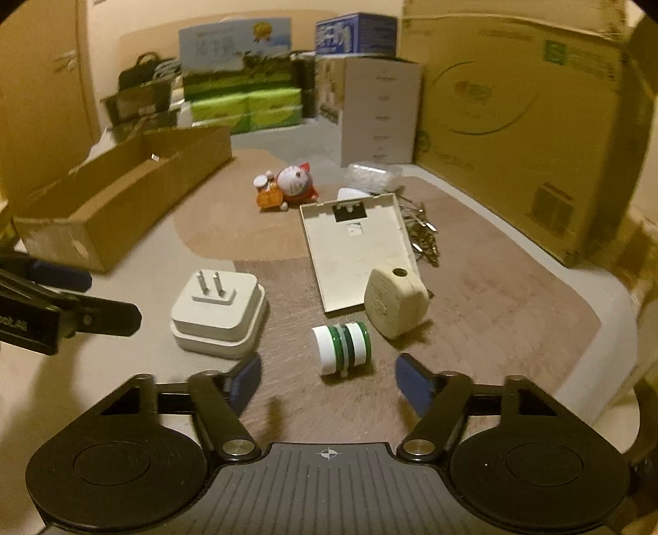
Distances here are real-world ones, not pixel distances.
Prompt: dist point (x=519, y=215) to point (x=317, y=158)? No need to be exact.
Response: 33 centimeters.

Prompt: dist point (x=510, y=272) to point (x=466, y=201)? No need to be exact.
Response: 16 centimeters.

Prompt: dist point (x=558, y=360) to point (x=72, y=352)? No need to be exact.
Response: 41 centimeters.

Prompt: Along the viewing direction, how far away is point (x=218, y=326)? No need to be exact.
Response: 19 centimeters.

